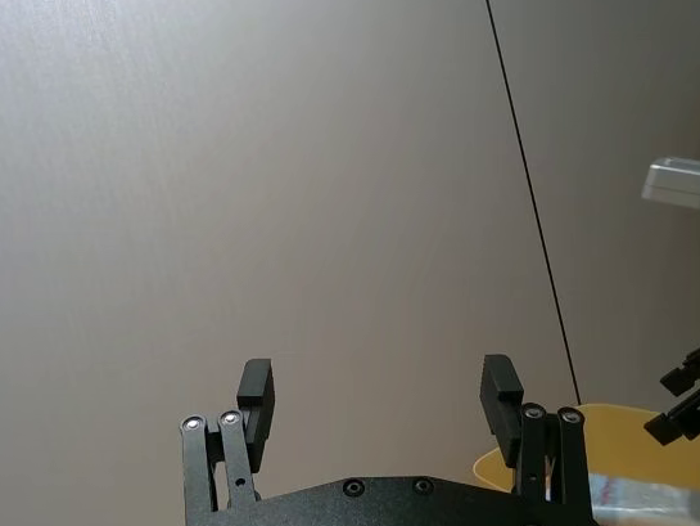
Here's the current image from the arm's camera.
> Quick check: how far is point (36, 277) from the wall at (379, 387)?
about 12.1 inches
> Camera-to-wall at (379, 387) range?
about 19.4 inches
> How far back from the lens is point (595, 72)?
about 25.2 inches
